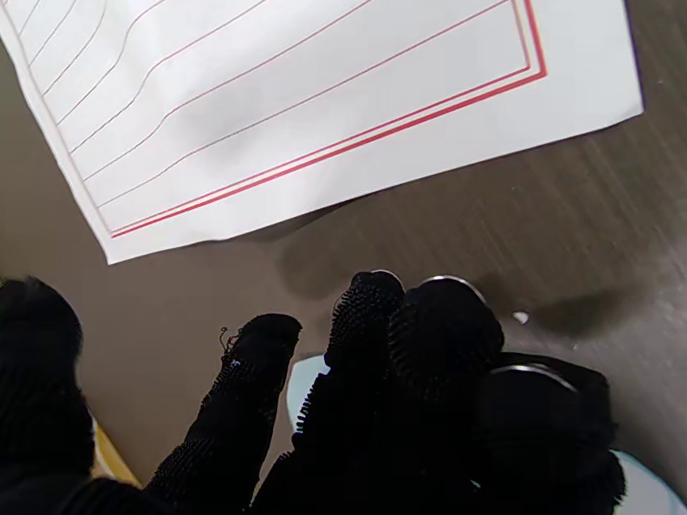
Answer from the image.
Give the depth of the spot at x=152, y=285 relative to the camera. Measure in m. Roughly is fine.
0.23
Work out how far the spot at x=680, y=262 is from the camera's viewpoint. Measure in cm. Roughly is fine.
11
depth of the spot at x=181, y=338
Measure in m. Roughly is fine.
0.24
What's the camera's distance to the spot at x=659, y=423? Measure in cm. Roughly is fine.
13
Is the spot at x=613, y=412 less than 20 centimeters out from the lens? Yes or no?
yes
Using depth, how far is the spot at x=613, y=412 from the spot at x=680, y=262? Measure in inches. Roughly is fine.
2
